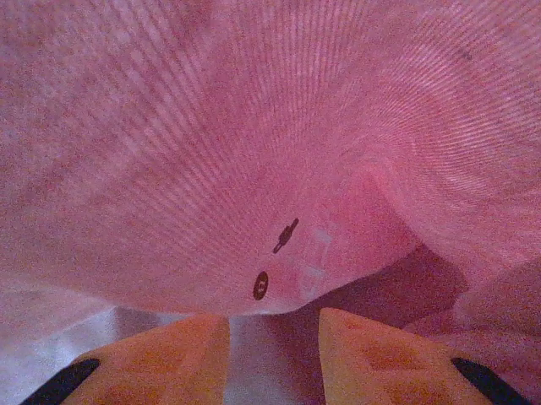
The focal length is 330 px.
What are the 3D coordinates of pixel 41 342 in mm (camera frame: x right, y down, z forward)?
(-97, 60, 137)

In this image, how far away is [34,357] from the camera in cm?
13.6

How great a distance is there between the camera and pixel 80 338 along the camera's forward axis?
13.9 cm

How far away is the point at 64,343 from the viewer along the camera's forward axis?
5.42 inches

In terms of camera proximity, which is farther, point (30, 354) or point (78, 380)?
point (30, 354)

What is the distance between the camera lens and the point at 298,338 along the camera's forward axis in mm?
149

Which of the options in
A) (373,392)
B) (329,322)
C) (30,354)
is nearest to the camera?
(373,392)

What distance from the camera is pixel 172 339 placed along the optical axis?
7.2cm

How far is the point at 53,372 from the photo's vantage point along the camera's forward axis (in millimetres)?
136

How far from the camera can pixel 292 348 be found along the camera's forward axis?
14.8 cm

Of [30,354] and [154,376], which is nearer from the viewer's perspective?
[154,376]

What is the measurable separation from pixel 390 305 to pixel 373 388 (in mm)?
112

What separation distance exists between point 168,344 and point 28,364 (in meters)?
0.11

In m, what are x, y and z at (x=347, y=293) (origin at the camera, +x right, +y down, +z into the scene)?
(0.036, 0.045, 0.159)

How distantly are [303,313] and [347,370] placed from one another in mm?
94

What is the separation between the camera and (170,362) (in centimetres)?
7.0

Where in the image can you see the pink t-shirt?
(254, 126)
